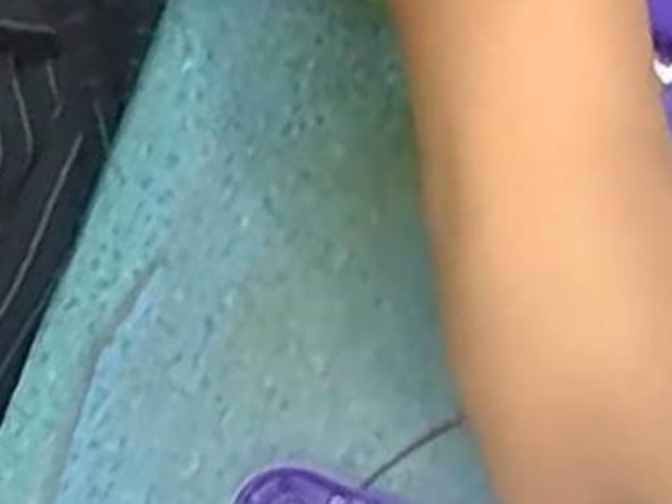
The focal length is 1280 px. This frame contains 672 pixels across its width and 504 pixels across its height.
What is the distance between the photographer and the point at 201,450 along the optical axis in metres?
0.32

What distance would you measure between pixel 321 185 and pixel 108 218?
55 millimetres

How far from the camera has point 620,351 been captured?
22.1cm

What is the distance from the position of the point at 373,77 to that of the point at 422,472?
4.08 inches

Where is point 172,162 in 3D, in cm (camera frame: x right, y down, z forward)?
(-4.1, -2.3, 33.6)

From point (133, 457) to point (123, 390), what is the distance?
1.7cm

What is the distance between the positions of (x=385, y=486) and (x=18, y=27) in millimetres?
202

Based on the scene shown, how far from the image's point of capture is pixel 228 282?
0.33 meters

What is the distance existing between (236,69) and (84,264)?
6.4 cm

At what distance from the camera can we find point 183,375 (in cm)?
32.4

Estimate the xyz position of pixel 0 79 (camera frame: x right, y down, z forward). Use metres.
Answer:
(-0.102, -0.052, 0.408)

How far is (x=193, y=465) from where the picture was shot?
318mm

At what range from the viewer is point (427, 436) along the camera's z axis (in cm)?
31.7

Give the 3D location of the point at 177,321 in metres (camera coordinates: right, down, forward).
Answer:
(-0.040, 0.018, 0.327)

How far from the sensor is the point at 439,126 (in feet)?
0.77

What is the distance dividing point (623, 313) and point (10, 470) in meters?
0.17

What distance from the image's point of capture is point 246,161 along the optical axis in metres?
0.34

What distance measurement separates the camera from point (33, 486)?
12.55 inches
